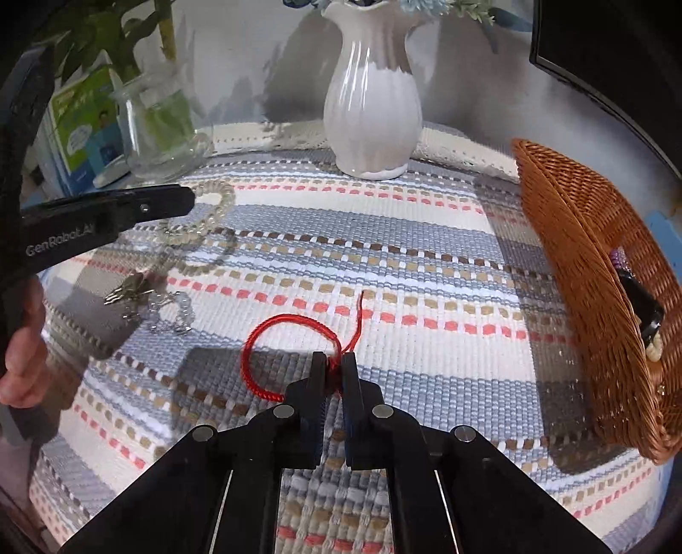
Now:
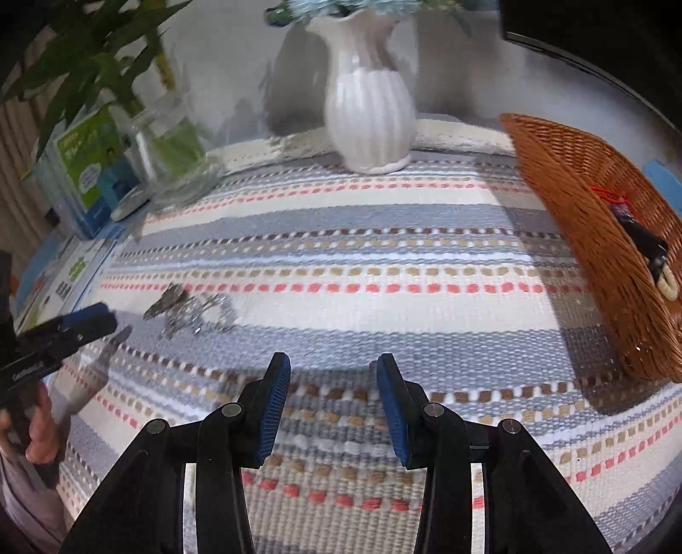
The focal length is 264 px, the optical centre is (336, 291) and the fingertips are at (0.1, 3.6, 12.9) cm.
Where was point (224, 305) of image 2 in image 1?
[183, 303]
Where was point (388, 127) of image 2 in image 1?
[389, 130]
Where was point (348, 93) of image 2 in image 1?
[354, 89]
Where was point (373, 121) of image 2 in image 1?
[374, 122]
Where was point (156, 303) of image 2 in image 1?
[118, 288]
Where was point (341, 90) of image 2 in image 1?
[347, 84]
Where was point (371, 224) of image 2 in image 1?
[352, 235]
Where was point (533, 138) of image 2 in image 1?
[542, 170]
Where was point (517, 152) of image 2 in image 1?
[522, 181]
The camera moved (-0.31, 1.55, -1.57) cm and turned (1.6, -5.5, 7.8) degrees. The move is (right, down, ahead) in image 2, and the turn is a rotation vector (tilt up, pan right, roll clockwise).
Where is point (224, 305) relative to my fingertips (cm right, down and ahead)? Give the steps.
Same point in image 1: (183, 303)
Lens distortion: too large to triangulate
Depth: about 18.0 cm
Right of the camera: about -8.1 cm
Down from the camera: about 1.0 cm
From the fingertips = (right, down, depth) - fingertips = (-8.1, 1.0, 18.0) - (0.1, 3.6, 12.9) = (-8.2, -2.6, 5.1) cm
Between the fingers? no
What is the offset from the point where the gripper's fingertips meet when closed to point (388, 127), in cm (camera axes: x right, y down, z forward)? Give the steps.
Same point in image 1: (389, 130)
Lens distortion: too large to triangulate
Depth: about 20.2 cm
Right of the camera: about 4.7 cm
Down from the camera: about -14.9 cm
From the fingertips = (right, down, depth) - fingertips = (4.7, -14.9, 20.2) - (0.1, 3.6, 12.9) = (4.6, -18.5, 7.3) cm
Between the fingers? no
